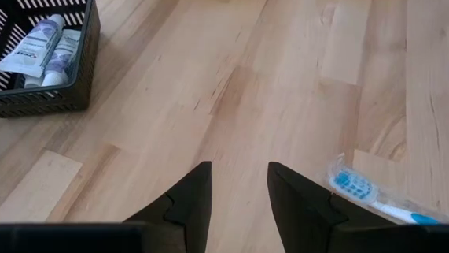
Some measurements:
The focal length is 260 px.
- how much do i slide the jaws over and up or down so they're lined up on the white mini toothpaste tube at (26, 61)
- Left 20.2 cm and up 3.5 cm.
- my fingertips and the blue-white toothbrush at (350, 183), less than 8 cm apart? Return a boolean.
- False
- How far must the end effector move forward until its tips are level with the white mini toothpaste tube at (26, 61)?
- Around 16.2 cm.
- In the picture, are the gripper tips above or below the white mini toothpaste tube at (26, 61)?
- Below.
